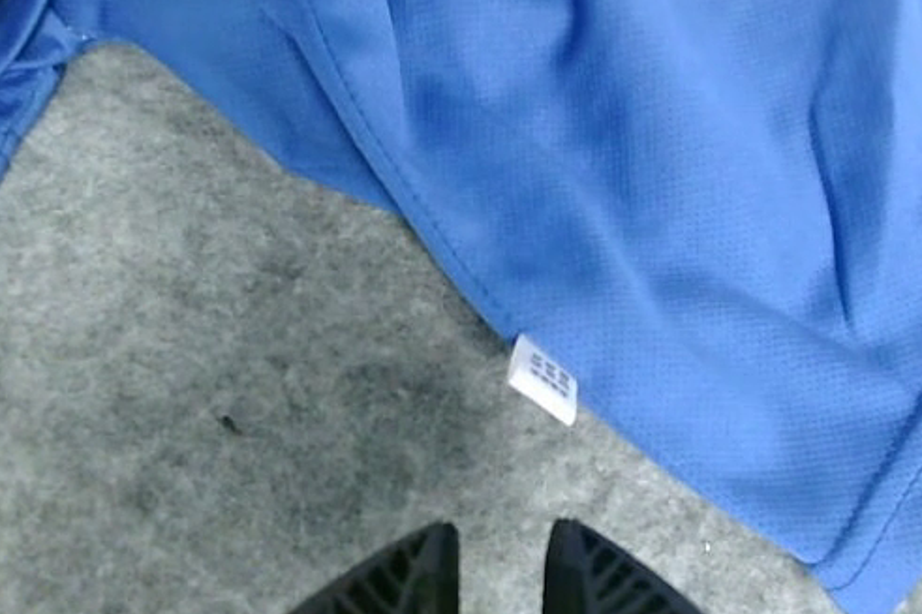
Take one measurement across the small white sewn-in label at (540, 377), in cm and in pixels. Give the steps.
Physical span ≈ 1.7 cm
Edges: (511, 355), (577, 405)
Span in the image = √((577 - 511)² + (405 - 355)²) = 83 px
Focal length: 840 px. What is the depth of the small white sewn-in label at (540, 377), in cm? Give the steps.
Depth = focal length × physical span / span in the image = 840 × 1.7 / 83 = 17.2 cm
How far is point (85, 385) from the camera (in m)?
0.17
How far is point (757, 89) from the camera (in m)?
0.20
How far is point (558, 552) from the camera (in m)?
0.12
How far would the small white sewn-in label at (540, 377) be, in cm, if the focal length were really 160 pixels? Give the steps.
Depth = focal length × physical span / span in the image = 160 × 1.7 / 83 = 3.3 cm
